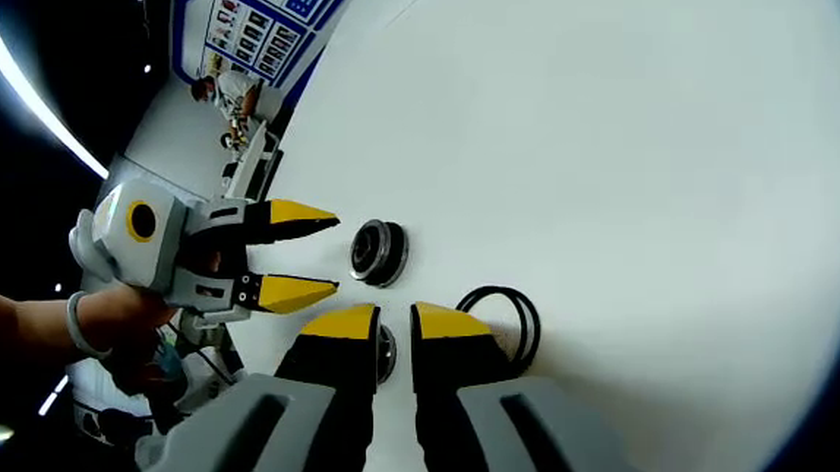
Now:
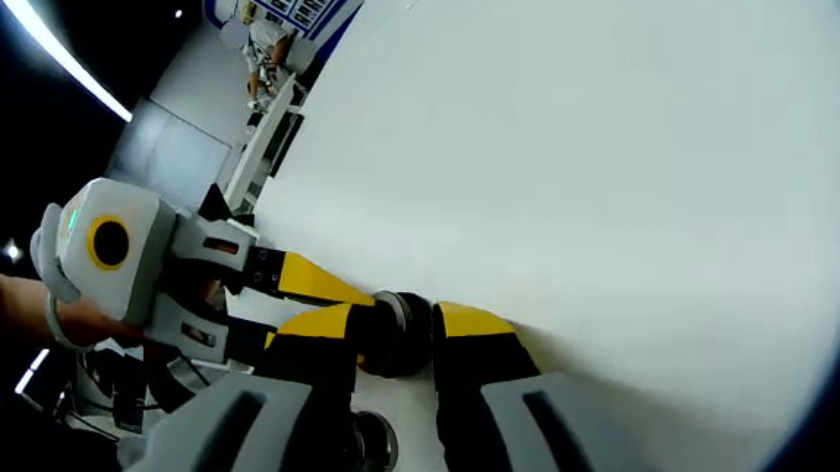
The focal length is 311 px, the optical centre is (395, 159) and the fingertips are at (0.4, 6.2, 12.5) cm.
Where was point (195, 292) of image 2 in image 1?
[205, 263]
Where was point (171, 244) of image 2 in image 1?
[185, 226]
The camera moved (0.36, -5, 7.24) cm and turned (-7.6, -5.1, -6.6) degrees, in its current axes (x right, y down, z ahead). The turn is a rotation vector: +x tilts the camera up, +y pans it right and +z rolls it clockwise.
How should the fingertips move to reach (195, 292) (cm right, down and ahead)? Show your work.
Same point in image 1: (205, 263)
Lens distortion: too large to triangulate
Depth ≈ 14.6 cm
Right of the camera ≈ -12.0 cm
Down from the camera ≈ 8.0 cm
Offset = (right, down, depth) − fingertips = (-12.0, 8.0, 14.6) − (0.4, 6.2, 12.5) = (-12.4, 1.8, 2.1) cm
Between the fingers? no
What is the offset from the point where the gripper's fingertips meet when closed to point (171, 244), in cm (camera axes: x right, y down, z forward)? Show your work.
Same point in image 1: (185, 226)
Lens distortion: too large to triangulate
Depth ≈ 13.9 cm
Right of the camera ≈ -12.8 cm
Down from the camera ≈ 4.9 cm
Offset = (right, down, depth) − fingertips = (-12.8, 4.9, 13.9) − (0.4, 6.2, 12.5) = (-13.2, -1.3, 1.4) cm
Between the fingers? no
